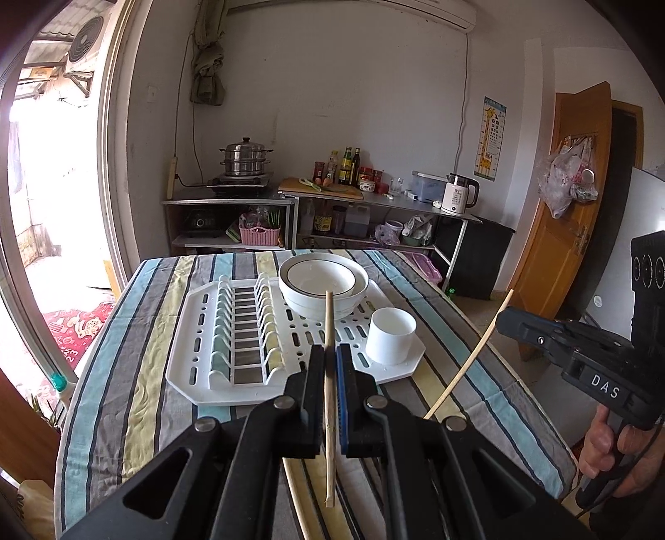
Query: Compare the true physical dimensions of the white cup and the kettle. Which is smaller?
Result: The white cup.
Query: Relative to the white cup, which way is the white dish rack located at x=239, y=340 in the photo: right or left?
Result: Left.
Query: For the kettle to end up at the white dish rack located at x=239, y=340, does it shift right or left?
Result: Left.
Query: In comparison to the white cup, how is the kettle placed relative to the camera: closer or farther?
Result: Farther.
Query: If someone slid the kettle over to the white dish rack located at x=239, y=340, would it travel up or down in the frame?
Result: Down.
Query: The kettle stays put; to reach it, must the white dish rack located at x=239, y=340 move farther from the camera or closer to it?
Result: Farther.
